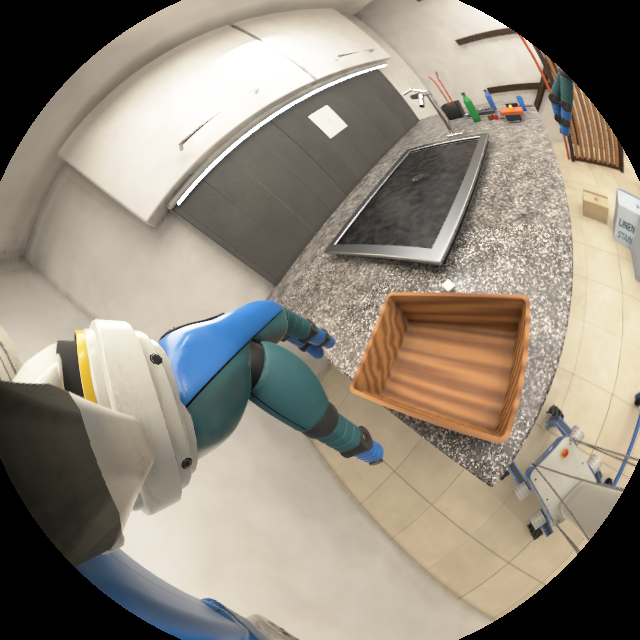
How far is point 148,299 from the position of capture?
3.549 feet

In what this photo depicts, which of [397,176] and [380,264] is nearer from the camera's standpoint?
[380,264]

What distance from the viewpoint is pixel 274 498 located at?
0.80 meters

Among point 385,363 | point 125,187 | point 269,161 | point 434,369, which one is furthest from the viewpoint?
point 269,161

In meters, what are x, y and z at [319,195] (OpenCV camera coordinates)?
(-0.004, -0.914, 1.357)

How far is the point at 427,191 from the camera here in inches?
29.10

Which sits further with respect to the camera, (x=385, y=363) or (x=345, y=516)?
(x=345, y=516)

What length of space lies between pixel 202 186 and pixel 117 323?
1.40 m

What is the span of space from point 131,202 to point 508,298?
1.59m

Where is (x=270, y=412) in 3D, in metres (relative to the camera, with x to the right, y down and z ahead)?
(-0.022, 0.041, 0.085)

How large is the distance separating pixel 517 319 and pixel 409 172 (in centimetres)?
107.9

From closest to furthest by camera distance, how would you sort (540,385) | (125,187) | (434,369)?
(540,385)
(434,369)
(125,187)

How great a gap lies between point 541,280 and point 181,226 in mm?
1719

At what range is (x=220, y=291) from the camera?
1.34 metres

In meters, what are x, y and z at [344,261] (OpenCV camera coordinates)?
(0.117, -0.280, 0.975)

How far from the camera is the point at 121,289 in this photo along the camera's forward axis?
95.3 cm

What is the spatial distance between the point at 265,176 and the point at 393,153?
1.18 metres

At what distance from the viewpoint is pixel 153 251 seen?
39.99 inches

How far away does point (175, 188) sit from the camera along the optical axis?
837 mm

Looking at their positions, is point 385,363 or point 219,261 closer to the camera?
point 385,363

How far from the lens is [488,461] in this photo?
0.25 m

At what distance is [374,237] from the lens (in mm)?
840

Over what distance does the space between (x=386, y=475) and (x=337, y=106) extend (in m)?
2.87
